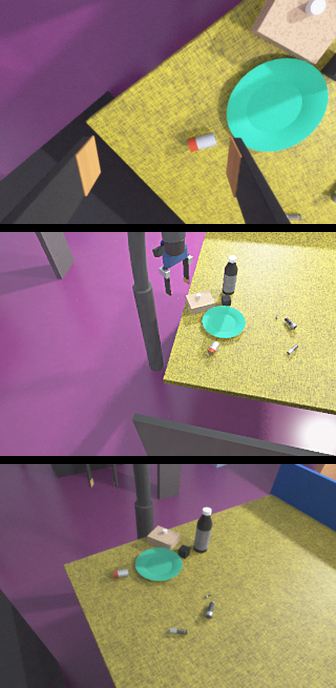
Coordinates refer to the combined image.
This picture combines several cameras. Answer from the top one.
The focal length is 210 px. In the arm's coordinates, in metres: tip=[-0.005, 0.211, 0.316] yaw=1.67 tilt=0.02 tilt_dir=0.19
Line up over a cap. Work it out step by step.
Cap: at (315, 7)
Spot straight below the gripper: (174, 70)
Offset right in the picture ≈ 0.180 m
Offset up in the picture ≈ 0.088 m
Picture right, in the arm's axes = (cos(yaw), sin(yaw)) = (cos(1.67), sin(1.67)) = (-0.099, 0.995)
Picture up, in the arm's axes = (-sin(yaw), cos(yaw)) = (-0.995, -0.099)
Move = offset right × picture right + offset up × picture up = 0.180 × (-0.099, 0.995) + 0.088 × (-0.995, -0.099) = (-0.105, 0.170) m
Target = tip + move = (-0.005, 0.211) + (-0.105, 0.170) = (-0.110, 0.381) m
Length of the move = √((-0.105)² + 0.170²) = 0.200 m
Lined up before moving (within 0.02 m)? 0.200 ≥ 0.02, so no
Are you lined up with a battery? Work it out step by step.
Battery: at (202, 141)
Spot straight below the gripper: (174, 70)
Offset right in the picture ≈ 0.049 m
Offset up in the picture ≈ -0.123 m
Picture right, in the arm's axes = (cos(yaw), sin(yaw)) = (cos(1.67), sin(1.67)) = (-0.099, 0.995)
Picture up, in the arm's axes = (-sin(yaw), cos(yaw)) = (-0.995, -0.099)
Move = offset right × picture right + offset up × picture up = 0.049 × (-0.099, 0.995) + (-0.123) × (-0.995, -0.099) = (0.118, 0.061) m
Target = tip + move = (-0.005, 0.211) + (0.118, 0.061) = (0.113, 0.272) m
Length of the move = √(0.118² + 0.061²) = 0.133 m
Lined up (within 0.02 m)? 0.133 ≥ 0.02, so no
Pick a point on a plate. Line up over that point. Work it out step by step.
Plate: at (277, 104)
Spot straight below the gripper: (174, 70)
Offset right in the picture ≈ 0.181 m
Offset up in the picture ≈ -0.059 m
Picture right, in the arm's axes = (cos(yaw), sin(yaw)) = (cos(1.67), sin(1.67)) = (-0.099, 0.995)
Picture up, in the arm's axes = (-sin(yaw), cos(yaw)) = (-0.995, -0.099)
Move = offset right × picture right + offset up × picture up = 0.181 × (-0.099, 0.995) + (-0.059) × (-0.995, -0.099) = (0.041, 0.186) m
Target = tip + move = (-0.005, 0.211) + (0.041, 0.186) = (0.036, 0.397) m
Length of the move = √(0.041² + 0.186²) = 0.190 m
Lined up before moving (within 0.02 m)? 0.190 ≥ 0.02, so no
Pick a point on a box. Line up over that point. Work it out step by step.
Box: at (299, 26)
Spot straight below the gripper: (174, 70)
Offset right in the picture ≈ 0.171 m
Offset up in the picture ≈ 0.066 m
Picture right, in the arm's axes = (cos(yaw), sin(yaw)) = (cos(1.67), sin(1.67)) = (-0.099, 0.995)
Picture up, in the arm's axes = (-sin(yaw), cos(yaw)) = (-0.995, -0.099)
Move = offset right × picture right + offset up × picture up = 0.171 × (-0.099, 0.995) + 0.066 × (-0.995, -0.099) = (-0.083, 0.164) m
Target = tip + move = (-0.005, 0.211) + (-0.083, 0.164) = (-0.088, 0.375) m
Length of the move = √((-0.083)² + 0.164²) = 0.184 m
Lined up before moving (within 0.02 m)? 0.184 ≥ 0.02, so no
